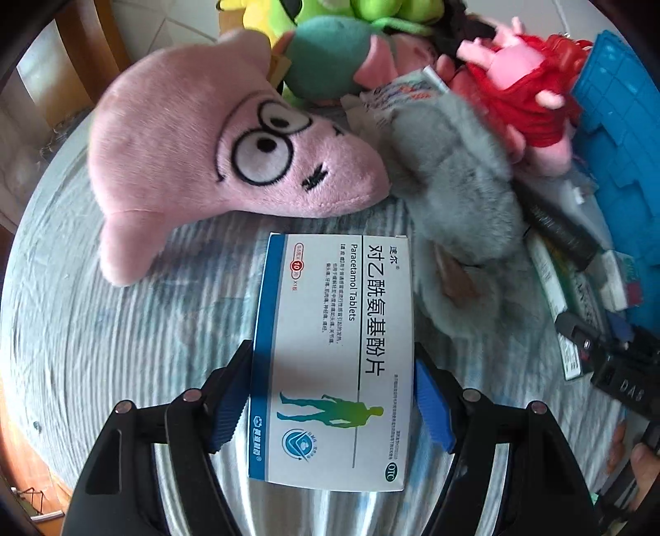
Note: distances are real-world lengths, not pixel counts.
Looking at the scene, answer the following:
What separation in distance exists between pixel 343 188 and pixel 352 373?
0.293ft

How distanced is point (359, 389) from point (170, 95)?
0.583 ft

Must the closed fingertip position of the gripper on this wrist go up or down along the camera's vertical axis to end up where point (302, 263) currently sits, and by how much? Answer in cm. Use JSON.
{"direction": "up", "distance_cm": 4.2}

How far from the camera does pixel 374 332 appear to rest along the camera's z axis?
0.10 m

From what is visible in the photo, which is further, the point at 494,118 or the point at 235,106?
the point at 494,118

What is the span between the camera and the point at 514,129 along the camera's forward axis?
17.0cm

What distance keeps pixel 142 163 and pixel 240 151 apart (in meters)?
0.06

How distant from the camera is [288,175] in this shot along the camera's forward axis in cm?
12.1

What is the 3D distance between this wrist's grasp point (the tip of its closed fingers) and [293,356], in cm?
3.2

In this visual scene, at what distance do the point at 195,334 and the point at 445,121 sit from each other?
0.23 meters

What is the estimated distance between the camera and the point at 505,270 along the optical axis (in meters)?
0.18

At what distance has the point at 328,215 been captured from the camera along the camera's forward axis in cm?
14.2

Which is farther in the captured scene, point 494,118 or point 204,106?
point 494,118

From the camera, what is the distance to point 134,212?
0.11 meters

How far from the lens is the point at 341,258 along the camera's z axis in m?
0.12

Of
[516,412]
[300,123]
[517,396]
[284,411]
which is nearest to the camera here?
[516,412]

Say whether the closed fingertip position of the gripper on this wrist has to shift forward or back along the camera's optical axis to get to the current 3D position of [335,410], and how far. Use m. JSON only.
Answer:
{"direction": "back", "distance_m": 0.037}

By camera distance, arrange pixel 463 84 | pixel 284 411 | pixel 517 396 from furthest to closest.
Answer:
pixel 463 84 → pixel 517 396 → pixel 284 411

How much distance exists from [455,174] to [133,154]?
18.8 centimetres

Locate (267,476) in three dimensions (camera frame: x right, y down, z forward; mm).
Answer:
(-27, 85, 82)

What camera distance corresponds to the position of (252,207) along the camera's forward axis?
5.41 inches

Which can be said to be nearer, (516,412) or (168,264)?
(516,412)

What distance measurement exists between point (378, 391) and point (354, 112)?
0.670 feet

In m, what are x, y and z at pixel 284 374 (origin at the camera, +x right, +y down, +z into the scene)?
(-0.019, 0.040, 0.100)

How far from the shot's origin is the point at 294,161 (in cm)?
11.9

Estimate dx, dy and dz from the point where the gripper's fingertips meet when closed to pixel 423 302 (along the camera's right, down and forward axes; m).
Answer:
(0.063, -0.019, 0.031)

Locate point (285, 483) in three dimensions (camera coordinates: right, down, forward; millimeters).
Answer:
(-19, 88, 82)
